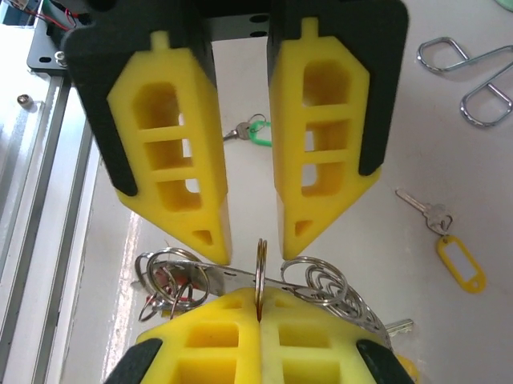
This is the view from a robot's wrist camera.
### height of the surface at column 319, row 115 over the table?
188 millimeters

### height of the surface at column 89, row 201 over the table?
0 millimeters

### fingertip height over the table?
153 millimeters

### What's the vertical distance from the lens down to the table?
252 millimeters

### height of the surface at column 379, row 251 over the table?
0 millimeters

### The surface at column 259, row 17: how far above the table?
176 millimeters

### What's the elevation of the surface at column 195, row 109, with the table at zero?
189 millimeters

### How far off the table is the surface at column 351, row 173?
177 millimeters

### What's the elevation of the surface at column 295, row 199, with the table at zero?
172 millimeters

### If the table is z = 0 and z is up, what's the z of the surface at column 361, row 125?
186 millimeters

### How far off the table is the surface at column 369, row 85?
191 millimeters

